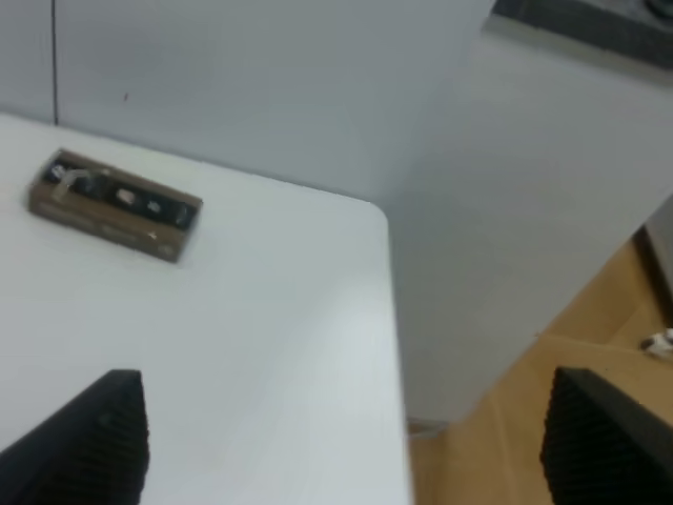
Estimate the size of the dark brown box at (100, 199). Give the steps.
Real size ≈ 15.6 cm
Edges: (37, 177), (190, 231)
Apparent size = √((190 − 37)² + (231 − 177)²) = 162 px
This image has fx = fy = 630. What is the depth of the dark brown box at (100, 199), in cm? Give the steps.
Depth = focal length × real size ÷ apparent size = 630 × 15.6 ÷ 162 = 60.7 cm
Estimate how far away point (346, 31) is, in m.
0.63
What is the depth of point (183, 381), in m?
0.57
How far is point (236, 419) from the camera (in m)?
0.56
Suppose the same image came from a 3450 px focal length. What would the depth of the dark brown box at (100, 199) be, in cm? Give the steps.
Depth = focal length × real size ÷ apparent size = 3450 × 15.6 ÷ 162 = 332.2 cm
